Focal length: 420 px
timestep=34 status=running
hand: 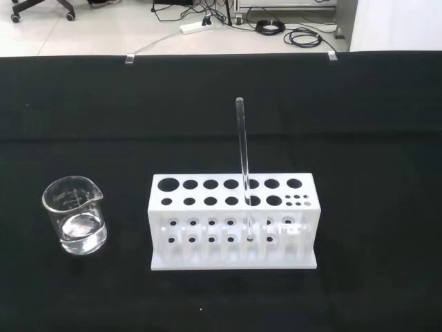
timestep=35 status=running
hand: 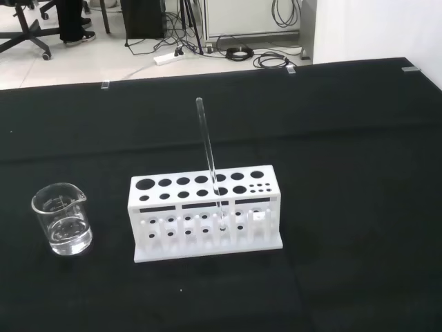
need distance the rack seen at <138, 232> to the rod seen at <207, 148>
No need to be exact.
Approx. 18 cm.

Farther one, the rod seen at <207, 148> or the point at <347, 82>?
The point at <347, 82>.

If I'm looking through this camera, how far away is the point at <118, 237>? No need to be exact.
Approx. 69 cm.

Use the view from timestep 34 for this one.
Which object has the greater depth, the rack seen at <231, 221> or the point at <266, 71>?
The point at <266, 71>.

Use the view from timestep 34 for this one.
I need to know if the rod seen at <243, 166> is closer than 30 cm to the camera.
No.

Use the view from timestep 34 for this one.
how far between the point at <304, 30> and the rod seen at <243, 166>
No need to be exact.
Approx. 260 cm.

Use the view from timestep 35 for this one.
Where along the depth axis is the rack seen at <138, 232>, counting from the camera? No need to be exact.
Approx. 64 cm.

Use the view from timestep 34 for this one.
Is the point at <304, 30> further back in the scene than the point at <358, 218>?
Yes.

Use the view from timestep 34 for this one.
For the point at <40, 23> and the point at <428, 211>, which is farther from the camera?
The point at <40, 23>.

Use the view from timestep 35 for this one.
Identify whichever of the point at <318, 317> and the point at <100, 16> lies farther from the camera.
The point at <100, 16>.

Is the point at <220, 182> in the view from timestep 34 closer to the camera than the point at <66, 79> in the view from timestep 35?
Yes.

